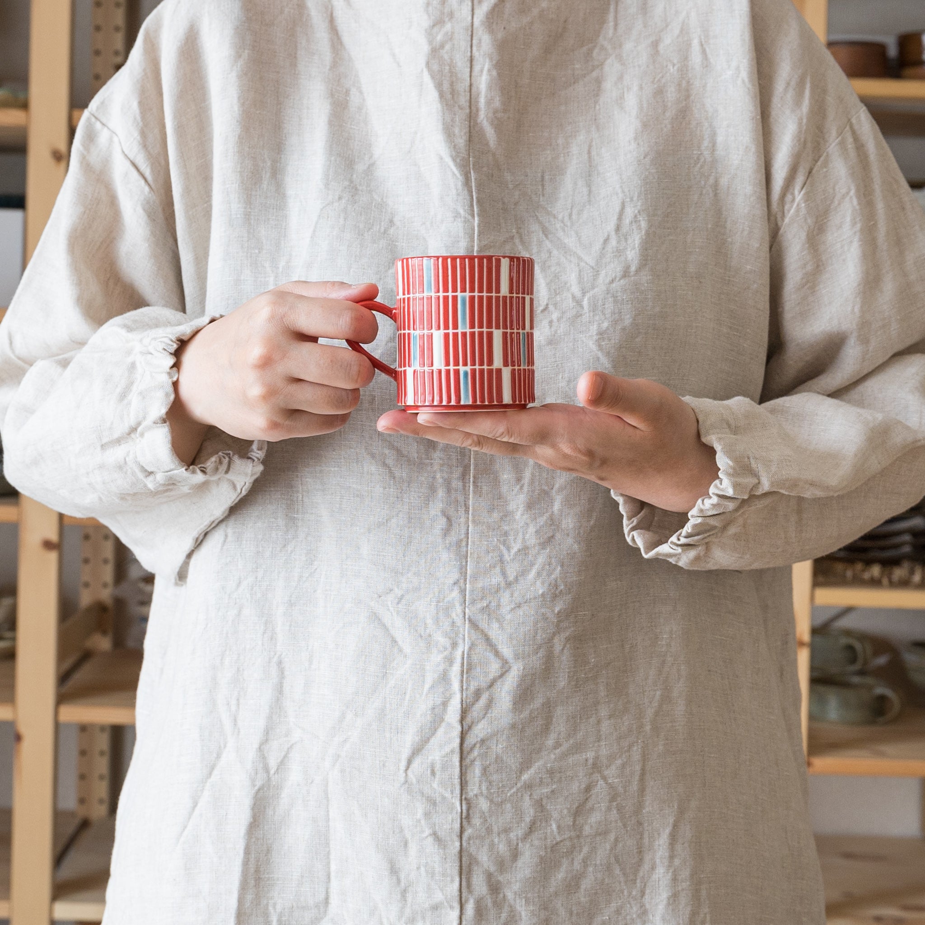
**Question:** What's the distance from my viewpoint to the red ceramic mug? Give it in mm. Roughly is fine. Don't use digits.
**Answer:** eight hundred seventy-one millimetres

**Question:** How far do you reckon the red ceramic mug at (x=461, y=332) is from the spot at pixel (x=300, y=154)? Give it in mm. Roughly is fine. Don't use digits.
**Answer:** two hundred ten millimetres

**Question:** How far off is the spot at pixel (x=52, y=274) from whoever took this picture? Give it in mm. Roughly is fine. Don't use digits.
**Answer:** one thousand nineteen millimetres

**Question:** Determine the distance from the spot at pixel (x=441, y=760) to the spot at pixel (x=885, y=441). Give it in mm. Roughly is fine. Don't use digits.
**Answer:** three hundred forty-three millimetres

**Question:** From the camera's point of view, is the spot at pixel (x=300, y=154) more than 600 millimetres away? (Y/N)
**Answer:** Y

